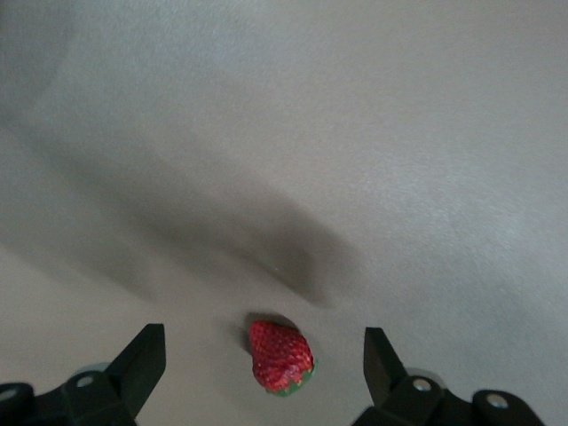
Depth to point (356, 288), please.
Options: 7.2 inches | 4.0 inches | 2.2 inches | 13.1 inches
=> 7.2 inches
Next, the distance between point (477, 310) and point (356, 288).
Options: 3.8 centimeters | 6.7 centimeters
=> 6.7 centimeters
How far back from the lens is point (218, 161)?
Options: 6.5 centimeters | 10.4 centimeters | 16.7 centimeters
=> 16.7 centimeters
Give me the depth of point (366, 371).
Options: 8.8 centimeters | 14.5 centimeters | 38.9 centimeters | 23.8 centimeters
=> 14.5 centimeters
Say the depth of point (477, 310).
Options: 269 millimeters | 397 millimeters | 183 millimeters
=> 183 millimeters
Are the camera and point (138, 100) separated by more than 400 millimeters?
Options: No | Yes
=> No
